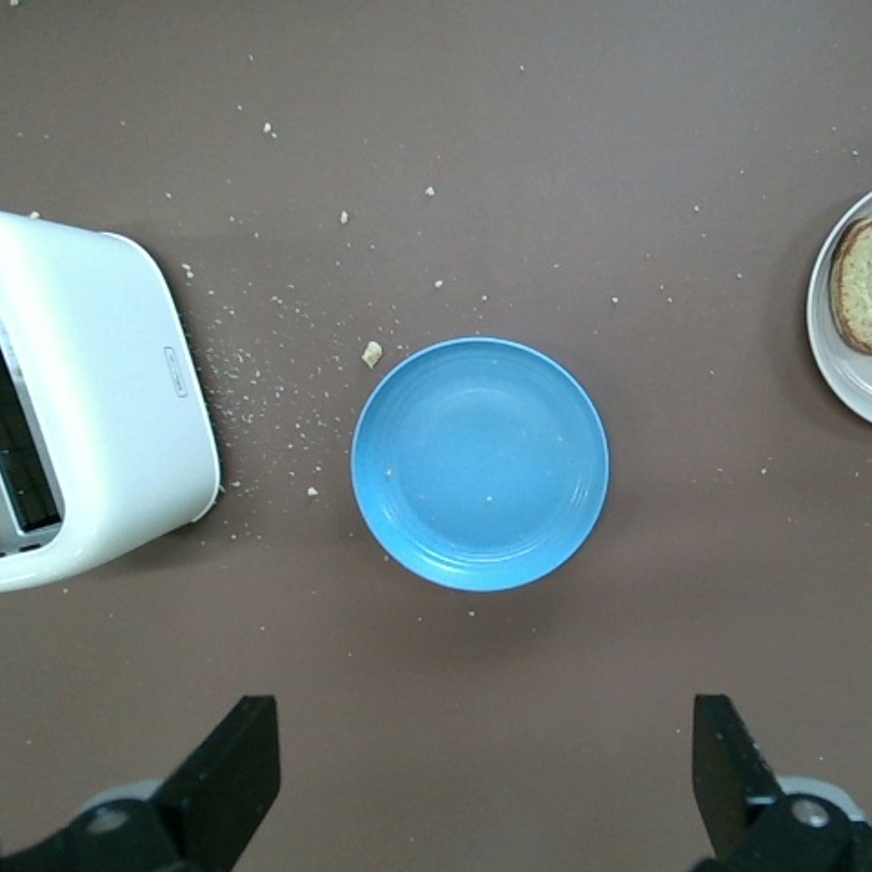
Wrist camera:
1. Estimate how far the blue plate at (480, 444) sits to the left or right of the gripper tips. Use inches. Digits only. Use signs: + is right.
-1.3
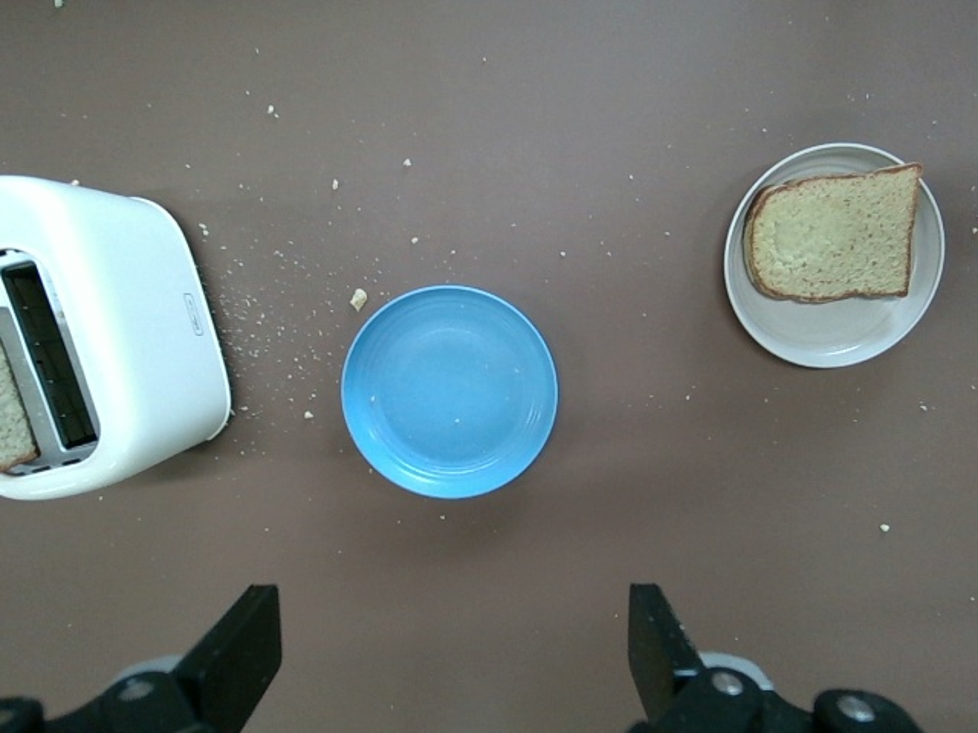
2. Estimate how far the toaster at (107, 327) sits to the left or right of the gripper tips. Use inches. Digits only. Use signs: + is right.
-10.2
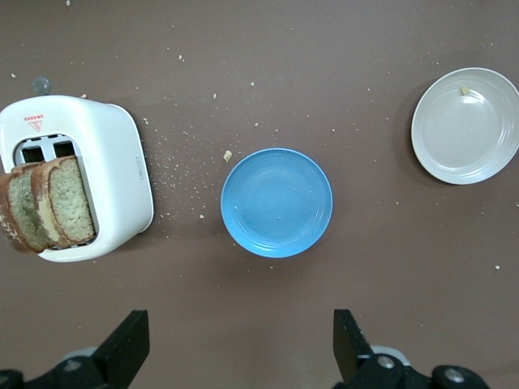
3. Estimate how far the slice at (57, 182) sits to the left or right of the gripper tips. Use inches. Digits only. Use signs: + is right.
-8.9
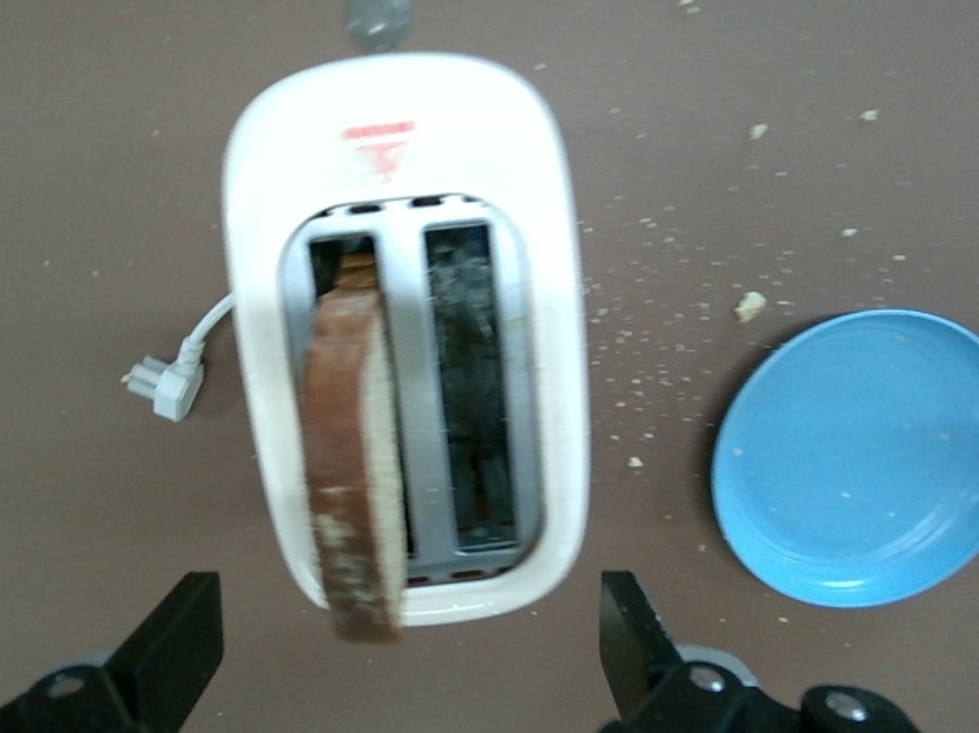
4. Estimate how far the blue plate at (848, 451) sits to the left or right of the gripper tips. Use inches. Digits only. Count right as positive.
10.6
